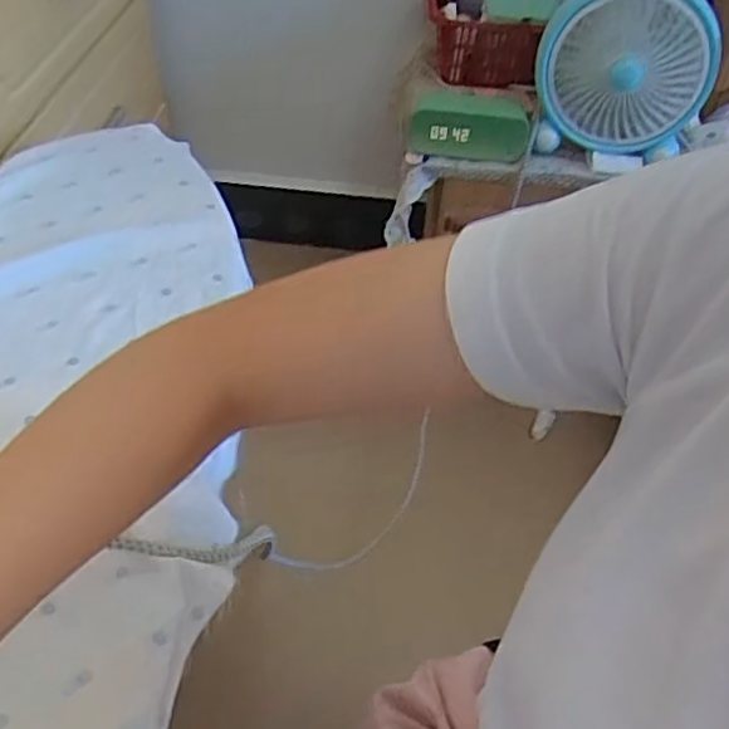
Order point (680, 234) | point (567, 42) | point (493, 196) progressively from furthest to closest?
point (493, 196)
point (567, 42)
point (680, 234)

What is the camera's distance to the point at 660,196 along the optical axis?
10.39 inches

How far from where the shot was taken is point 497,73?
1.126m

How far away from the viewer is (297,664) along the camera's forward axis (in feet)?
2.687

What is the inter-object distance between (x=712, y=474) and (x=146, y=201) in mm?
585

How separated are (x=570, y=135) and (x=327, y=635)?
2.206 ft

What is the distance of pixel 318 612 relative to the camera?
822 millimetres

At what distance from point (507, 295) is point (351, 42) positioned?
104.6 cm

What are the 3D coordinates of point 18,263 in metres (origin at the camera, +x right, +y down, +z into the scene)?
(-0.277, -0.081, 0.614)

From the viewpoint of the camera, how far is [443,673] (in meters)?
0.583

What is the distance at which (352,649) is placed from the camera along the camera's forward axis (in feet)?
2.708

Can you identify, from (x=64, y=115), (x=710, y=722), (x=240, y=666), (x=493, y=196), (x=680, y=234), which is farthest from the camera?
(x=64, y=115)

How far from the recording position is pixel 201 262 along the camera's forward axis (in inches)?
25.58

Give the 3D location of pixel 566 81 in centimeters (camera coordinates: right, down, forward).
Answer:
(24.4, -34.3, 93.0)

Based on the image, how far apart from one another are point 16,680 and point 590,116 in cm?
86.2

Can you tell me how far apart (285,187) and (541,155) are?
2.006 feet

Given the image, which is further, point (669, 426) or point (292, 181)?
point (292, 181)

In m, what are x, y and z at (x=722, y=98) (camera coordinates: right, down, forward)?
(0.486, -0.362, 1.044)

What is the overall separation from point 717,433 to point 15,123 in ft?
2.714

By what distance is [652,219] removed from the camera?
26.2 centimetres

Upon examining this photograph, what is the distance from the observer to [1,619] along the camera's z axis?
11.70 inches

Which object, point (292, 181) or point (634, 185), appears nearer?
point (634, 185)

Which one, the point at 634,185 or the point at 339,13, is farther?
the point at 339,13
